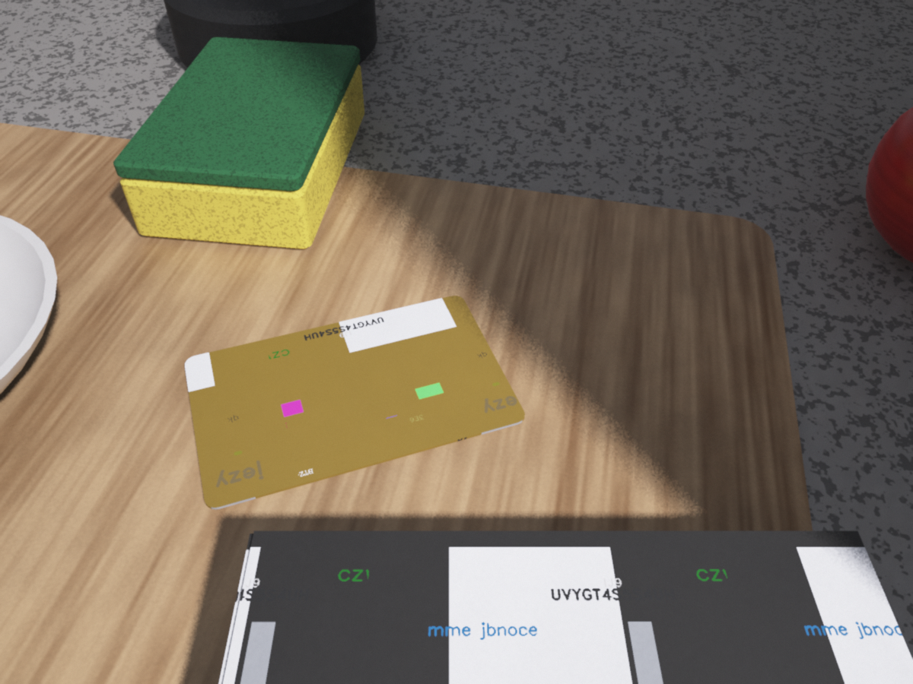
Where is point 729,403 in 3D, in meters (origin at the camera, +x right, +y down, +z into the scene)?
(0.076, 0.017, 0.210)

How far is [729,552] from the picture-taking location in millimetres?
145

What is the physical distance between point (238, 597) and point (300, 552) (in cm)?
1.4

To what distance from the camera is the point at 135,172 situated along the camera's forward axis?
238mm

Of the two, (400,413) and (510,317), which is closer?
(400,413)

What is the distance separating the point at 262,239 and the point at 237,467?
3.53 inches

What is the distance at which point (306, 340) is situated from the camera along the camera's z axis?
0.736ft

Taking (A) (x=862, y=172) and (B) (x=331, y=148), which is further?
(A) (x=862, y=172)

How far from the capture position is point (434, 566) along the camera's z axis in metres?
0.14

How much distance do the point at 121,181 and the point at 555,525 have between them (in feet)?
0.57

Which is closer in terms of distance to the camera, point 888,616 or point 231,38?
point 888,616

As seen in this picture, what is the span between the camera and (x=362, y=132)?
310 mm

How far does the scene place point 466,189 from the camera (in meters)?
0.28

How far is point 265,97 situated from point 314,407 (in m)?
0.12

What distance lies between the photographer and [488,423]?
0.667 ft

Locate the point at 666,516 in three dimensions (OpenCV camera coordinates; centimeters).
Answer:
(5.2, 4.3, 18.5)

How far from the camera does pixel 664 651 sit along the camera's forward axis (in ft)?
0.43
